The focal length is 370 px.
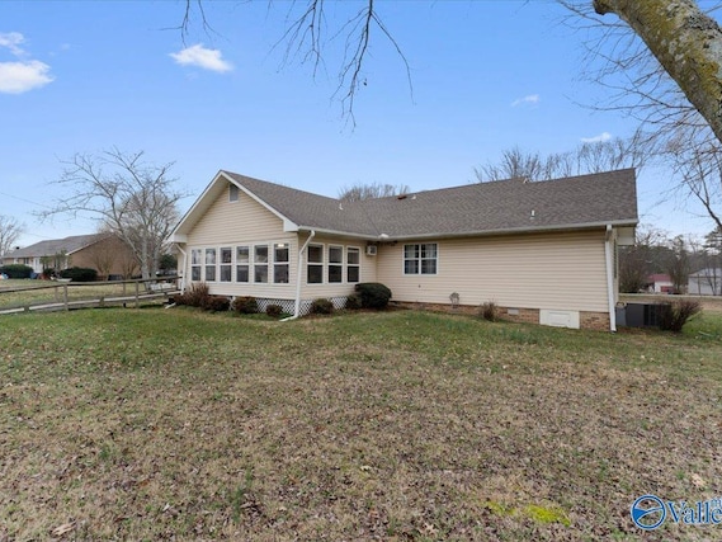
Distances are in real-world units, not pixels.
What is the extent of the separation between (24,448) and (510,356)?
286 inches

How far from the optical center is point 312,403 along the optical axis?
4.75m

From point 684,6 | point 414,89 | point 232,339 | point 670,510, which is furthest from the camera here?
point 232,339

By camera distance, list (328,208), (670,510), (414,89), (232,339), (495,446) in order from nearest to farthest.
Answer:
(670,510) < (495,446) < (414,89) < (232,339) < (328,208)

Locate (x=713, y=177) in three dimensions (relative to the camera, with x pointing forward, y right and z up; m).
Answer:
(7.39, 6.94, 1.85)

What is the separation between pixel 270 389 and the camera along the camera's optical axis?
5277 mm

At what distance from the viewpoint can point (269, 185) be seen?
15003 mm

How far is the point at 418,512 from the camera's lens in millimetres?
2677

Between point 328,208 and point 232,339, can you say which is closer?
point 232,339

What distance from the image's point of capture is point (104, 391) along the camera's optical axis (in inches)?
200

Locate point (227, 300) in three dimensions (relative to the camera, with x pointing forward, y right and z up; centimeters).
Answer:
(1391, -502, -110)

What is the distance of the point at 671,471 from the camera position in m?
3.24

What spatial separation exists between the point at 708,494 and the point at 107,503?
4.62 meters

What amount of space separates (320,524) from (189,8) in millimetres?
4652

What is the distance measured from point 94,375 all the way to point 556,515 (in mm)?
6430

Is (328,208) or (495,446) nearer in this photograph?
(495,446)

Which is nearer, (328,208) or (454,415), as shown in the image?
(454,415)

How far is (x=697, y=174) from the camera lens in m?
7.06

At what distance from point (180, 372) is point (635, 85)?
27.5 feet

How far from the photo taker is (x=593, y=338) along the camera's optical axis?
943cm

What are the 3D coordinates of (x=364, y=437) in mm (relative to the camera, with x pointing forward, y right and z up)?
(3827, 38, -1715)

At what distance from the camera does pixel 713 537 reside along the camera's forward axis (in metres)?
2.48

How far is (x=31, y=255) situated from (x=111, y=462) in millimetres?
58233
